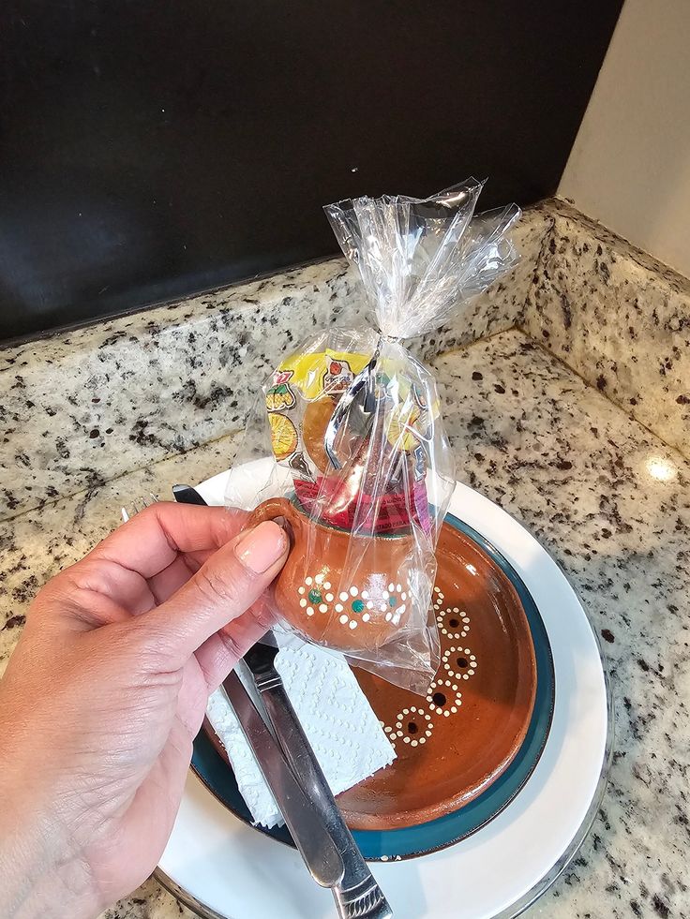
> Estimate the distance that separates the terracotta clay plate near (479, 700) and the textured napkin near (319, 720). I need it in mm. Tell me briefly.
Straight line: 78 mm.
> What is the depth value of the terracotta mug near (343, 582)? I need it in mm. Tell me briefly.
Maybe 409 mm.
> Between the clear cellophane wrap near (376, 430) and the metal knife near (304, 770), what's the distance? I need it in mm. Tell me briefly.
I get 154 mm.
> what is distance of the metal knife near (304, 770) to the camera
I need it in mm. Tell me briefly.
Approximately 444 mm.
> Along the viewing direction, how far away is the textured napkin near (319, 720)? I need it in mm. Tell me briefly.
Roughly 474 mm from the viewpoint.
